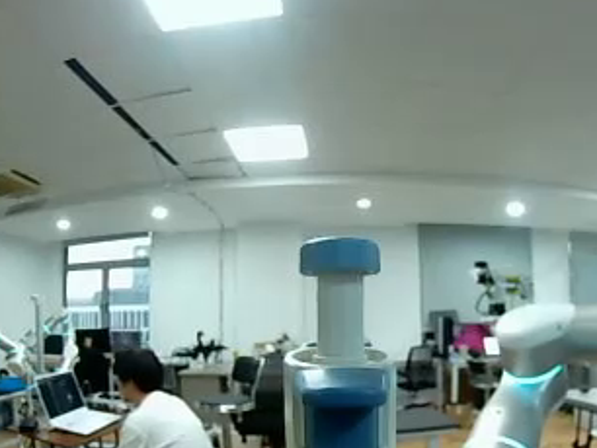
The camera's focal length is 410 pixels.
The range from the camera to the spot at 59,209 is four hundred four centimetres.
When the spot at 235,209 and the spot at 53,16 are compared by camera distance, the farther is the spot at 235,209.
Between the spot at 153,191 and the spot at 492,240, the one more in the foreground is the spot at 153,191.
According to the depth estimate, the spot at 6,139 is two hundred fifty-five centimetres from the camera.
